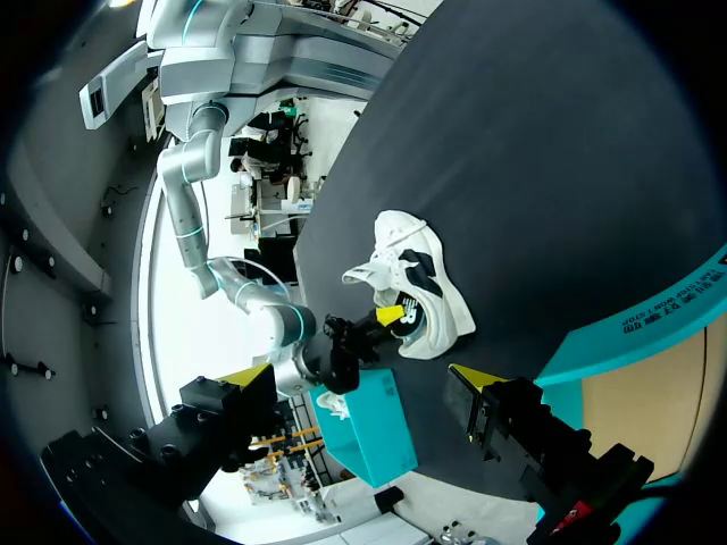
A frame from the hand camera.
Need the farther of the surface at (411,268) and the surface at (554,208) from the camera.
the surface at (411,268)

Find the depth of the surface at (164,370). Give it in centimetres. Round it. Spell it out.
two hundred twenty-eight centimetres

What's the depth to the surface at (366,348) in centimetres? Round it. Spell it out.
thirty-nine centimetres

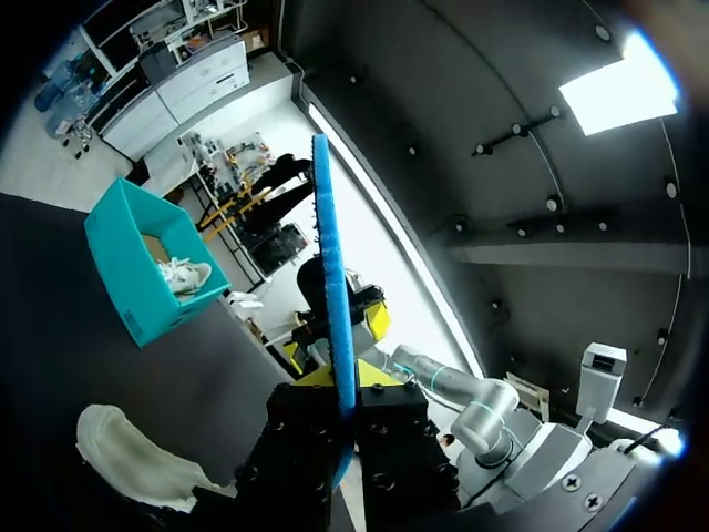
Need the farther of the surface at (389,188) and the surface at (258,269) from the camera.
the surface at (389,188)

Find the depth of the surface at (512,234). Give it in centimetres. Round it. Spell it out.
two hundred sixteen centimetres

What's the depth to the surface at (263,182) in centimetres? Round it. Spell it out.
two hundred ten centimetres

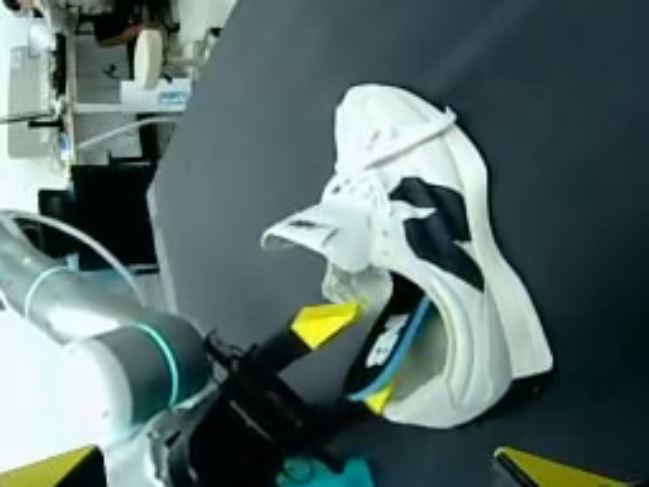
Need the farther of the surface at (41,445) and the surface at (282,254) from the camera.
the surface at (41,445)

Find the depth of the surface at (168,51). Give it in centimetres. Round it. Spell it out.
three hundred twelve centimetres

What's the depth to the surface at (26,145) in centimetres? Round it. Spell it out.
three hundred twenty-four centimetres

